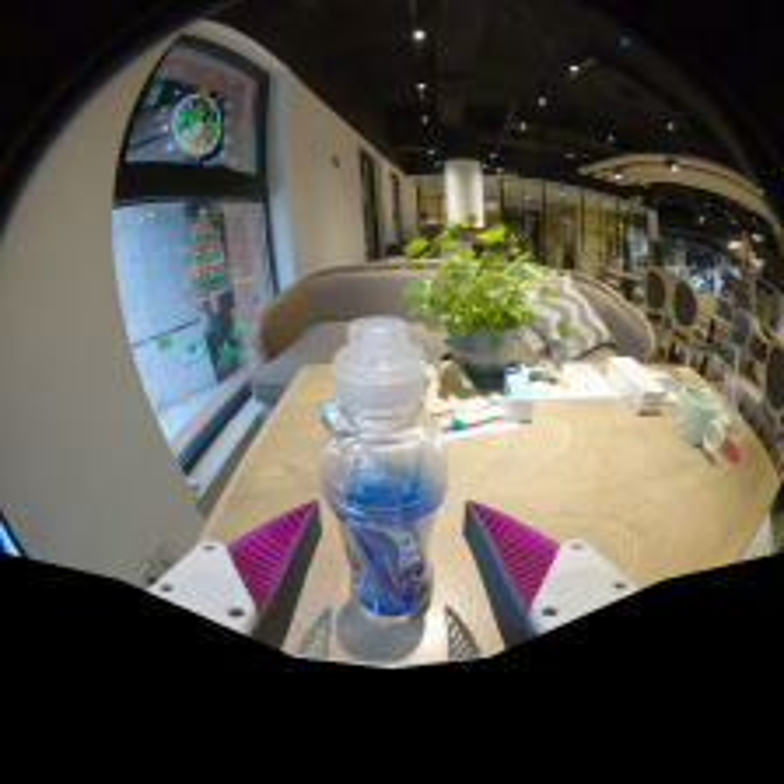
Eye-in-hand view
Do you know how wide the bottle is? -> 0.061 m.
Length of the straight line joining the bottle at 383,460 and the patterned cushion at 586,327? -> 1.436 m.
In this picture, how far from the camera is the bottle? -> 0.136 m.
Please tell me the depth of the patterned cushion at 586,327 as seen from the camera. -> 1.203 m.
